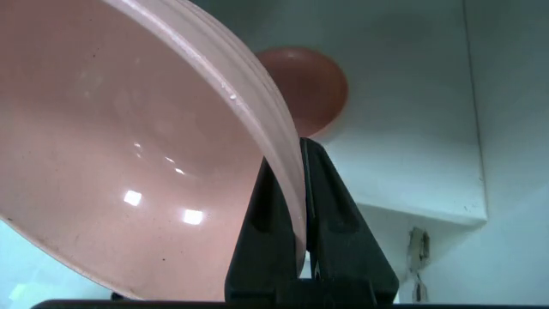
Query: What's the camera depth reading for the point at [349, 166]? A rough figure will do.
Result: Maybe 12 in.
Query: Tell me the distance between the point at [504, 74] and the point at [427, 296]. A rough figure will do.
Result: About 11 in.
Query: If I'm looking through this camera, how far away is the point at [427, 296]? A rough figure will do.
Result: About 14 in from the camera.
Query: What's the as-the-crow-flies distance from the point at [349, 166] to the point at [108, 281]? A rough figure will do.
Result: Close to 9 in.
